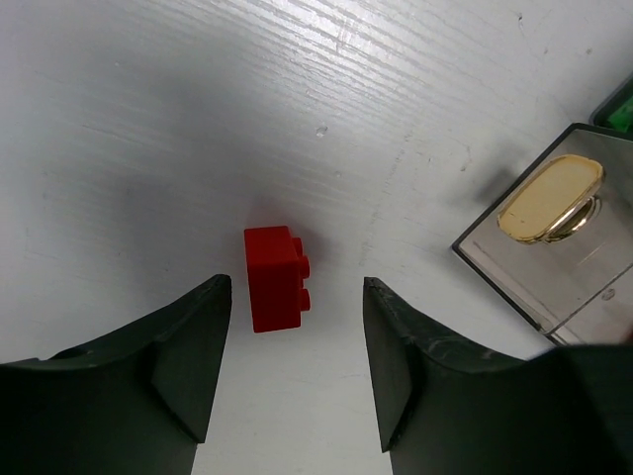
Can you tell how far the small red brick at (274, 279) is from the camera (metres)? 0.145 m.
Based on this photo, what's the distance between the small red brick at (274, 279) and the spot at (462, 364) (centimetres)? 8.9 cm.
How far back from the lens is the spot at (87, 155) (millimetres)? 144 mm.
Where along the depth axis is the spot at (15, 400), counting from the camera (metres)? 0.047 m.
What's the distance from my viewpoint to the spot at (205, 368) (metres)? 0.115 m.
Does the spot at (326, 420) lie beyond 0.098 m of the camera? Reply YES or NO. YES.
